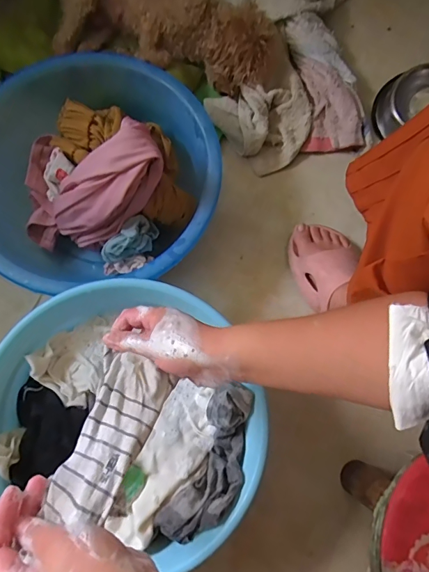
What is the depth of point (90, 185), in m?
0.53
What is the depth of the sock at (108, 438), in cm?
33.4
